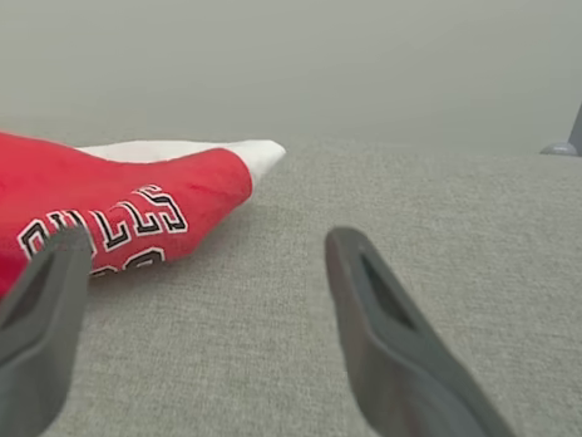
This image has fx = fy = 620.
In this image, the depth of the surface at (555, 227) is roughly 30.0cm.
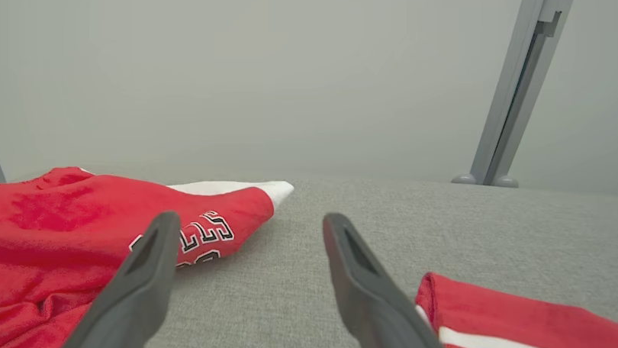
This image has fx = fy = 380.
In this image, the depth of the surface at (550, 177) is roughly 68.8cm.
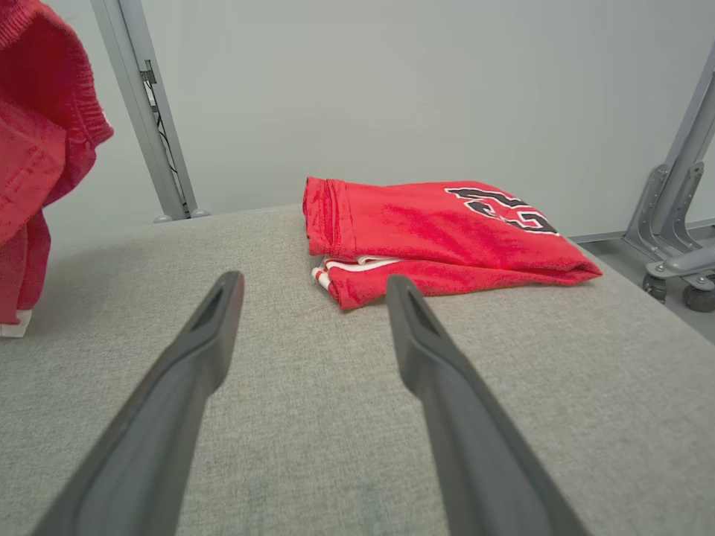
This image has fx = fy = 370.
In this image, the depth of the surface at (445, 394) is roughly 7.5cm.
